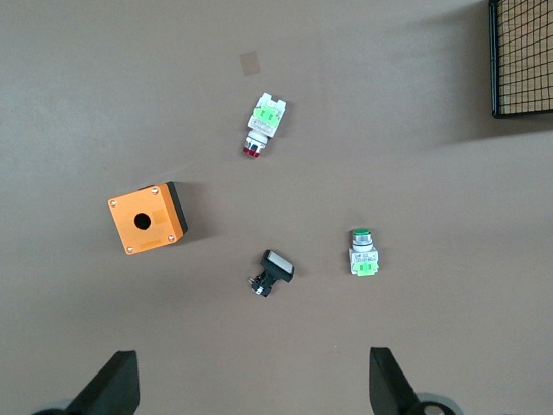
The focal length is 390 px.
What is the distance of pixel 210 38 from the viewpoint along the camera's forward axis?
52.1cm

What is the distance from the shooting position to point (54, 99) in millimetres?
541

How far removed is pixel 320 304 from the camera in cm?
58.5

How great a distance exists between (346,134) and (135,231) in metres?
0.32

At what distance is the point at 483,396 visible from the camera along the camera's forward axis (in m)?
0.61

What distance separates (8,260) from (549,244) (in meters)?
0.80

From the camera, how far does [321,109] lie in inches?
21.02

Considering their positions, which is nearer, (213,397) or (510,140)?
(510,140)

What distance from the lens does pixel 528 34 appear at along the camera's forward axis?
19.17 inches

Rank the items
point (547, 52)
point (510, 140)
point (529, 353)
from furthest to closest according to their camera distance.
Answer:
point (529, 353)
point (510, 140)
point (547, 52)

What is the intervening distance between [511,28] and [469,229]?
26.9 cm

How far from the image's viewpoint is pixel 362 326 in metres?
0.59

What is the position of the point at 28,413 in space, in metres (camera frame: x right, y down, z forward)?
(-0.401, 0.333, 0.632)

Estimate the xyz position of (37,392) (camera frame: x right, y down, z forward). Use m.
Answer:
(-0.382, 0.295, 0.625)

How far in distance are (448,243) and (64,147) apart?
0.56 meters

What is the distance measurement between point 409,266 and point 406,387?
0.48 metres

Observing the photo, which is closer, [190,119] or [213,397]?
[190,119]

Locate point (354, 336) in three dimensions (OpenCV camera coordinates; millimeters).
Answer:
(119, 196, 593)

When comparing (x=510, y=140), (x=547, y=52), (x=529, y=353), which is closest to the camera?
(x=547, y=52)

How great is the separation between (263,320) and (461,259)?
306 mm

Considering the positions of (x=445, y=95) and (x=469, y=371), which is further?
(x=469, y=371)

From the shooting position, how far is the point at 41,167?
55.9 centimetres

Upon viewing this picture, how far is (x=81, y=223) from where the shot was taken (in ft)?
1.88
